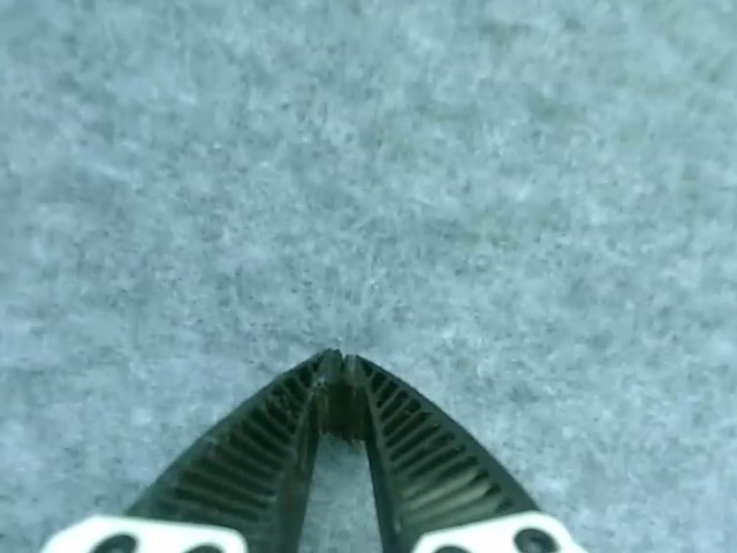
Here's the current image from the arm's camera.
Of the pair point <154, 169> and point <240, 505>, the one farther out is point <154, 169>.
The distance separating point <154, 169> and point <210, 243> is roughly 0.02 meters.
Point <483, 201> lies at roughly 0.13 meters from the camera.
